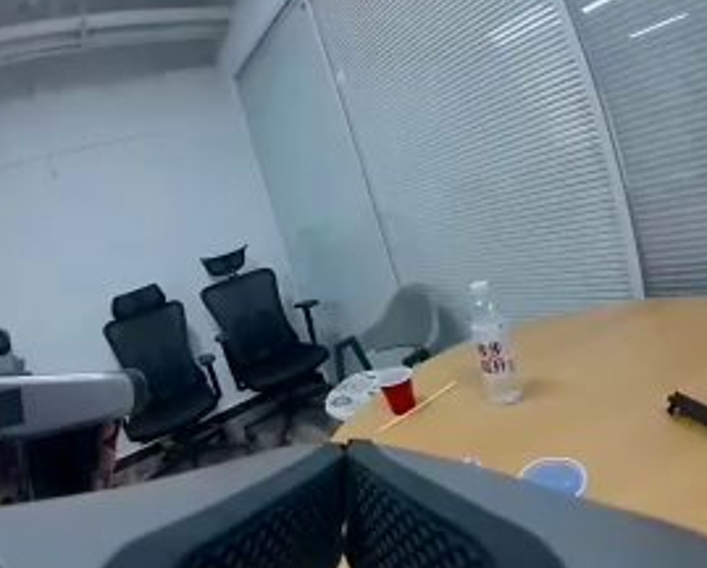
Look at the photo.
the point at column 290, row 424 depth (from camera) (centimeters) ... 241.9
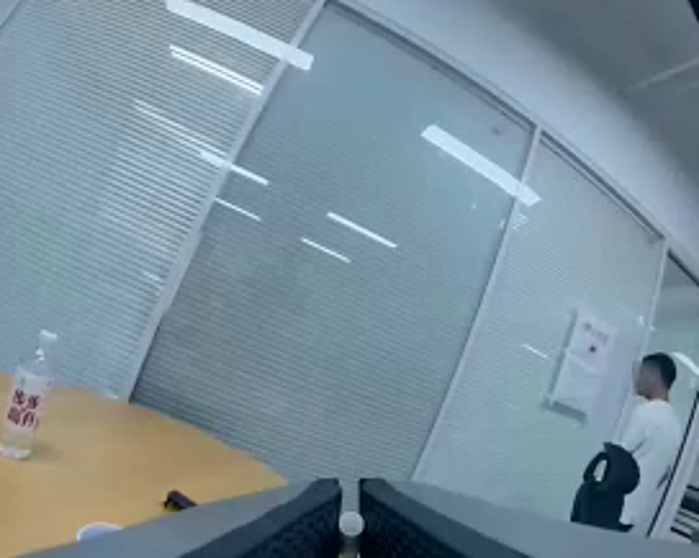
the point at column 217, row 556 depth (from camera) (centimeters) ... 6.5
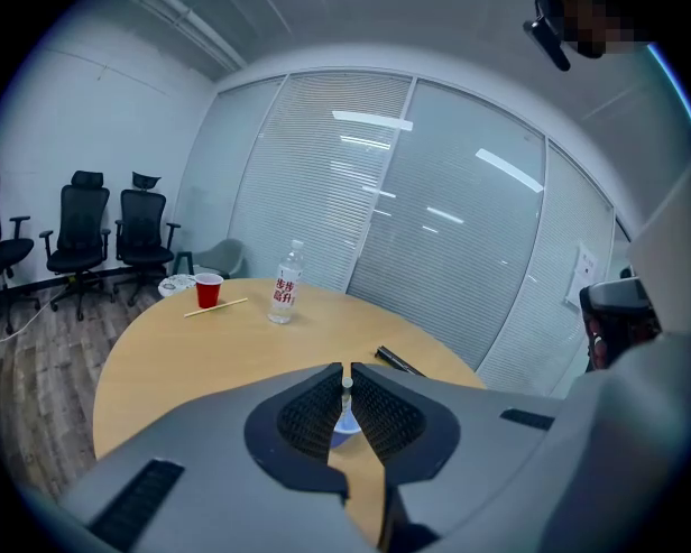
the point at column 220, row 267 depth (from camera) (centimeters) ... 109.3
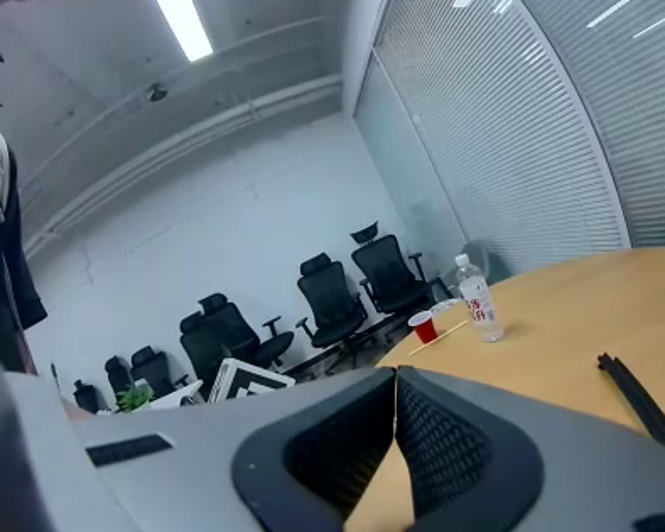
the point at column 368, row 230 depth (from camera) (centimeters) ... 283.5
